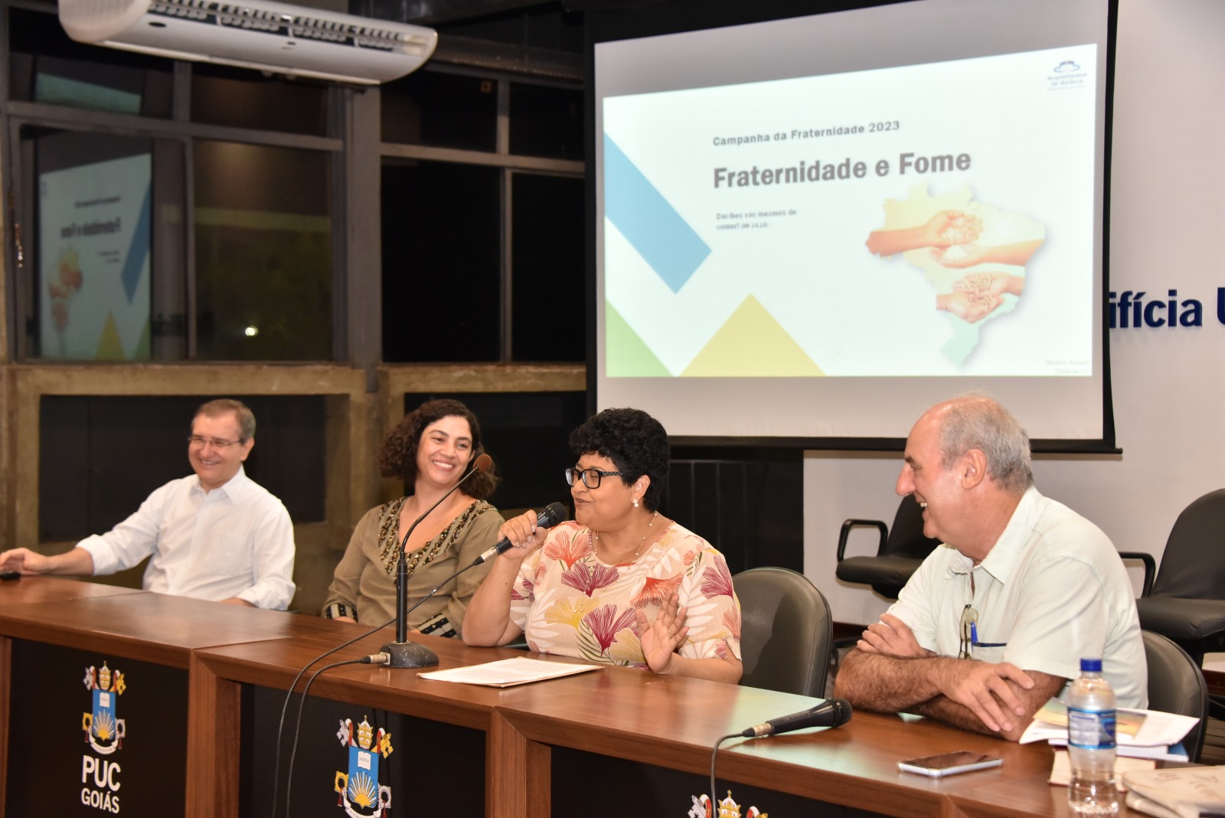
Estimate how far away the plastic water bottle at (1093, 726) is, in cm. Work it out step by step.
Endpoints: (1092, 657), (1094, 815)
Real span ~ 20.8 cm
Apparent span = sqrt((1094 - 1092)**2 + (815 - 657)**2) = 158 px
Focal length ~ 1230 px
Depth = focal length * real span / apparent span = 1230 * 20.8 / 158 = 161.9 cm
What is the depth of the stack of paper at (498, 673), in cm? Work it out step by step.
Endpoints: (418, 674), (600, 666)
Real span ~ 35.7 cm
Apparent span = sqrt((600 - 418)**2 + (674 - 666)**2) = 182 px
Depth = focal length * real span / apparent span = 1230 * 35.7 / 182 = 241.3 cm
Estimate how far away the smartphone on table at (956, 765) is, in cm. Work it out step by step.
Endpoints: (903, 771), (994, 757)
Real span ~ 12.8 cm
Apparent span = sqrt((994 - 903)**2 + (771 - 757)**2) = 92 px
Depth = focal length * real span / apparent span = 1230 * 12.8 / 92 = 171.1 cm
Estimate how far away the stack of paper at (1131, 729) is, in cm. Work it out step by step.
Endpoints: (1021, 737), (1188, 758)
Real span ~ 25.0 cm
Apparent span = sqrt((1188 - 1021)**2 + (758 - 737)**2) = 168 px
Depth = focal length * real span / apparent span = 1230 * 25.0 / 168 = 183.0 cm
